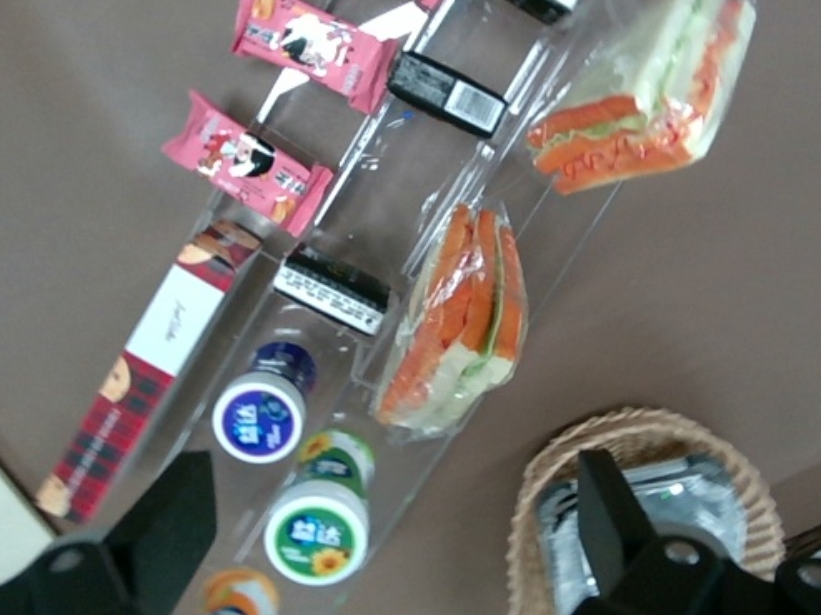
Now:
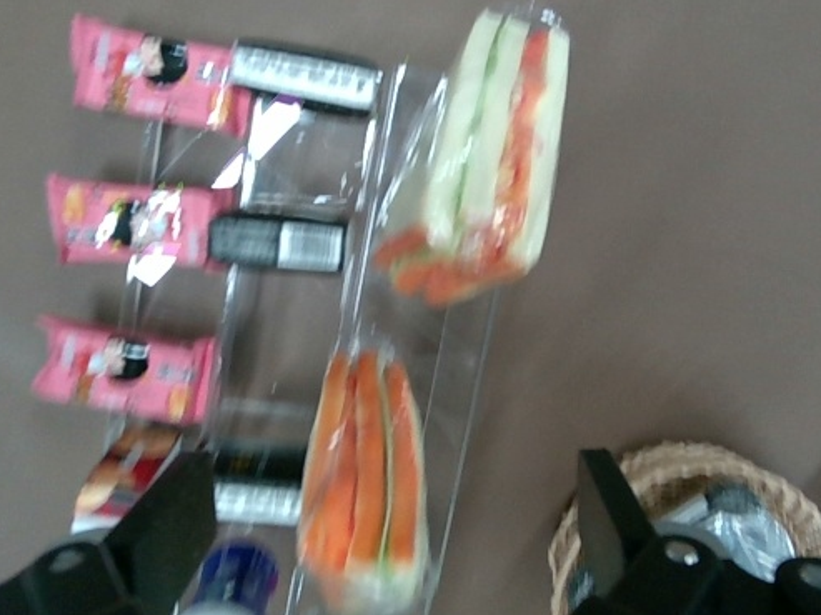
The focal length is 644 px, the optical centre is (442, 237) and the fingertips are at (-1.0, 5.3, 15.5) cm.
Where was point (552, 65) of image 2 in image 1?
[741, 25]
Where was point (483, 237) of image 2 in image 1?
[668, 123]
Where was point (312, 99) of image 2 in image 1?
out of view
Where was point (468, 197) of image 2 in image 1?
[670, 88]
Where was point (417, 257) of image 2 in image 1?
[596, 127]
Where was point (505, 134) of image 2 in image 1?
[699, 59]
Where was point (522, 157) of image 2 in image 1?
[710, 79]
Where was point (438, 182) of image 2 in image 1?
[650, 68]
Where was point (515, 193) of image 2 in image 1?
[702, 101]
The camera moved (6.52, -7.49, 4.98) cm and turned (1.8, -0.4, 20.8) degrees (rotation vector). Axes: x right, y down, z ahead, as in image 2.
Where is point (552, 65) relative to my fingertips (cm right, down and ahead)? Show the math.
Match in image 1: (741, 25)
Lens distortion: small
Without the rotation = (741, 25) rotated by (-1.8, 0.4, -20.8) degrees = (652, -46)
Disparity in y = -46 - 65 = -111 px
Pixels from centre = -46 - 237 = -283 px
Depth = (focal length × move down - pixels from centre × move ahead) / disparity = (644 × (-7.49) - (-283) × 4.98) / (-111) = (-4823.56 - (-1409.34)) / (-111) = -3414.22 / (-111) = 30.8 cm
Right of the camera = (x - centre x) × depth / focal length = (552 - 442) × 30.8 / 644 = 5.3 cm
Down from the camera = (y - centre y) × depth / focal length = (65 - 237) × 30.8 / 644 = -8.2 cm
From the fingertips = (right, down, depth) - fingertips = (5.3, -8.2, 30.8) - (-1.0, 5.3, 15.5) = (6.3, -13.5, 15.3) cm
Between the fingers? no
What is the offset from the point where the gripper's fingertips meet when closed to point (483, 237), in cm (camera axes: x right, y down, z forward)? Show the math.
Match in image 1: (668, 123)
Lens distortion: small
Without the rotation = (668, 123) rotated by (-1.8, 0.4, -20.8) degrees = (620, 70)
Disparity in y = 70 - 237 = -167 px
Pixels from centre = 70 - 237 = -167 px
Depth = (focal length × move down - pixels from centre × move ahead) / disparity = (644 × (-7.49) - (-167) × 4.98) / (-167) = (-4823.56 - (-831.66)) / (-167) = -3991.9 / (-167) = 23.9 cm
Right of the camera = (x - centre x) × depth / focal length = (483 - 442) × 23.9 / 644 = 1.5 cm
Down from the camera = (y - centre y) × depth / focal length = (237 - 237) × 23.9 / 644 = 0.0 cm
From the fingertips = (right, down, depth) - fingertips = (1.5, 0.0, 23.9) - (-1.0, 5.3, 15.5) = (2.5, -5.3, 8.4) cm
Between the fingers? no
